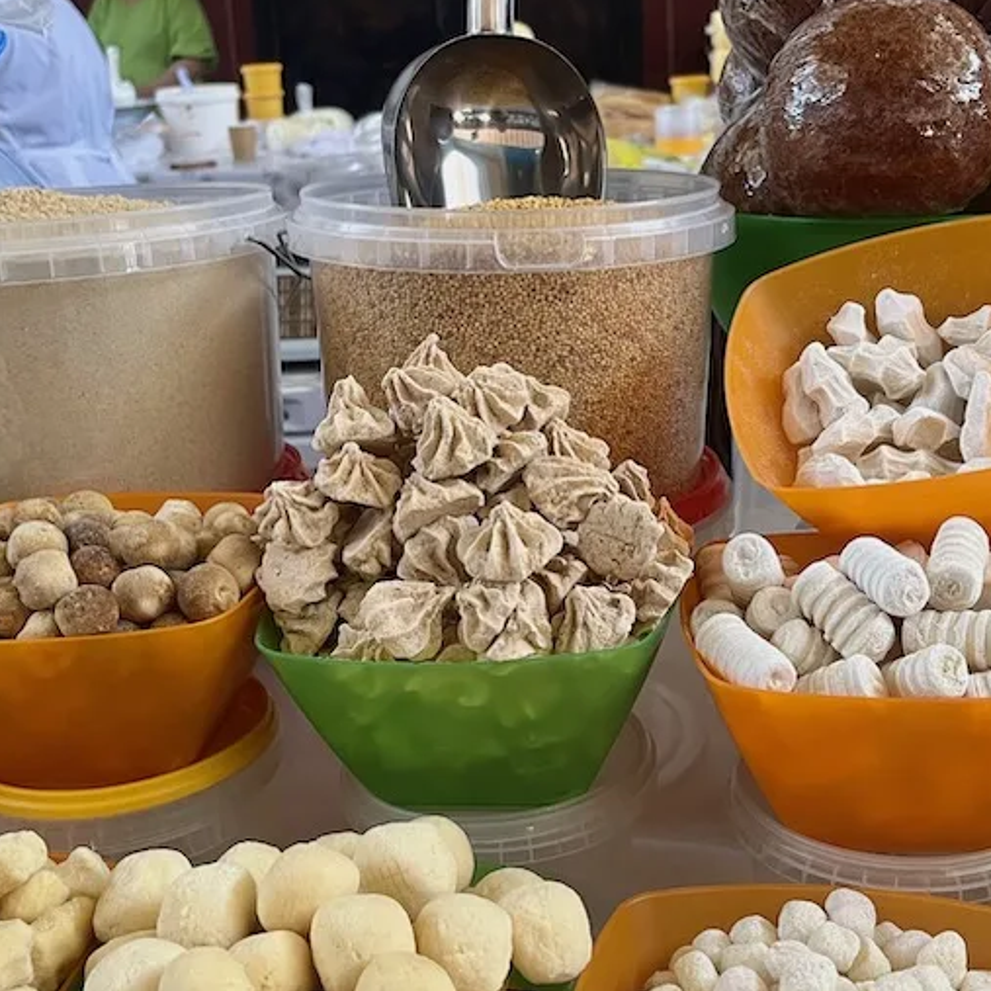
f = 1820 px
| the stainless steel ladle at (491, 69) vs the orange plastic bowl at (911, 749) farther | stainless steel ladle |
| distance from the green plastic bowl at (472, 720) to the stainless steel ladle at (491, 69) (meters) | 0.38 |
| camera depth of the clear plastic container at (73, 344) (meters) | 0.78 |
